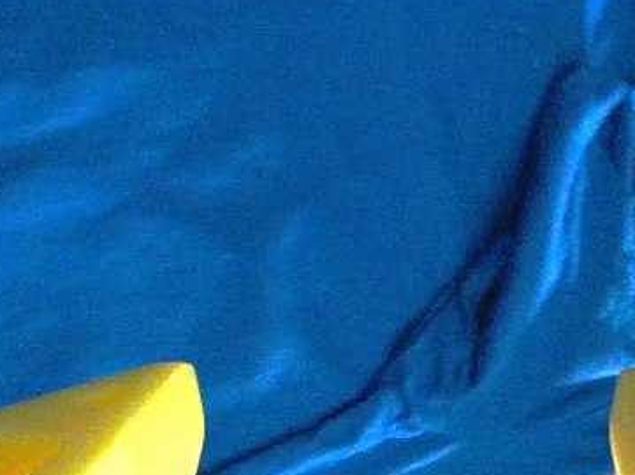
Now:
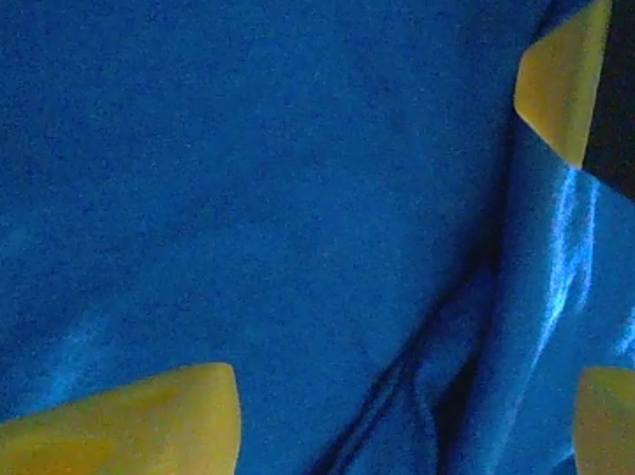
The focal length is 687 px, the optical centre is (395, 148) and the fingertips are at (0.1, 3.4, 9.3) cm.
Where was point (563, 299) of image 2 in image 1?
[559, 265]
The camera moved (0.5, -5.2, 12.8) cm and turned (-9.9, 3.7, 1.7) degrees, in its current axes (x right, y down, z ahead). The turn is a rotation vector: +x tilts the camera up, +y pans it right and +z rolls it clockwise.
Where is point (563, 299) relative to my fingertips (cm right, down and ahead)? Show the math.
Same point in image 1: (559, 265)
Lens distortion: small
With the camera's turn undone = (559, 265) rotated by (9.9, -3.7, -1.7) degrees = (512, 140)
Disparity in y = 140 − 299 = -159 px
Pixels from centre = 140 − 148 = -8 px
Depth = (focal length × move down − pixels from centre × move ahead) / disparity = (687 × (-5.2) − (-8) × 12.8) / (-159) = (-3572.4 − (-102.4)) / (-159) = -3470 / (-159) = 21.8 cm
Right of the camera = (x − centre x) × depth / focal length = (563 − 395) × 21.8 / 687 = 5.3 cm
Down from the camera = (y − centre y) × depth / focal length = (299 − 148) × 21.8 / 687 = 4.8 cm
From the fingertips = (right, down, depth) − fingertips = (5.3, 4.8, 21.8) − (0.1, 3.4, 9.3) = (5.2, 1.4, 12.5) cm
Between the fingers? no
